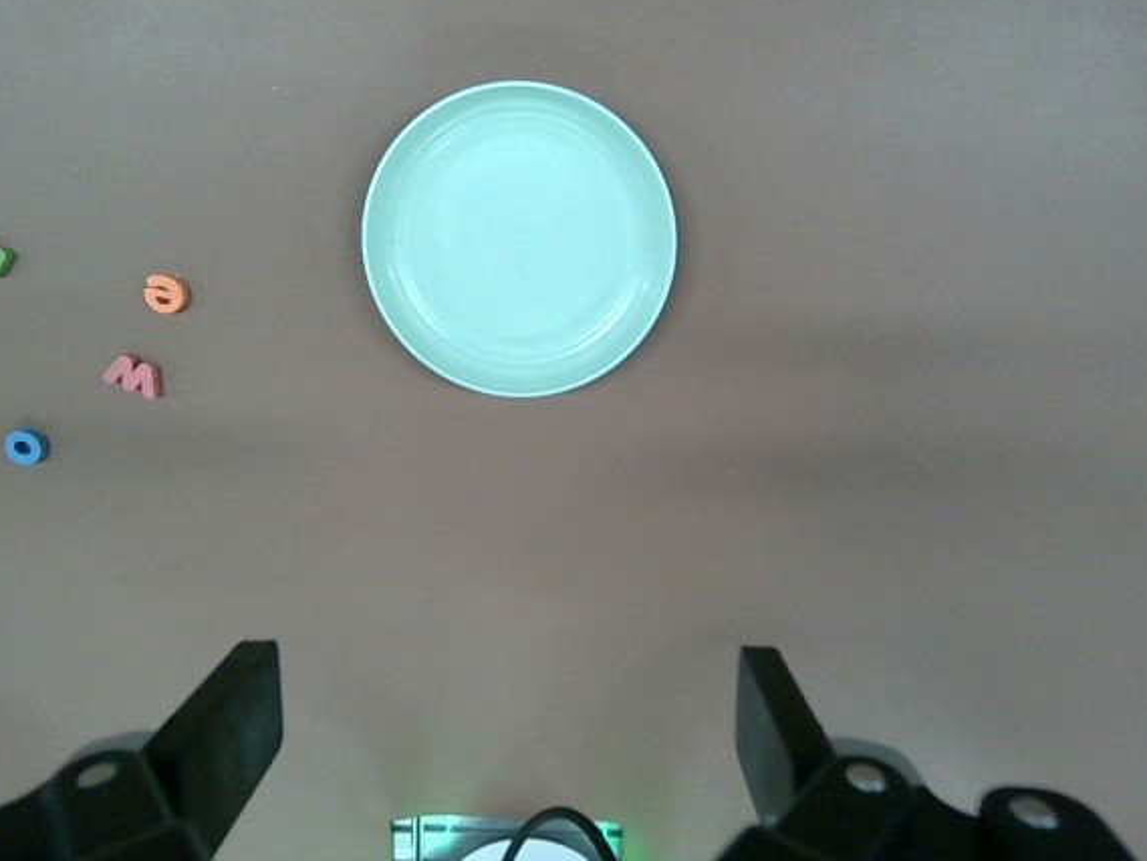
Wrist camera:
the blue plate width estimate: 197 mm
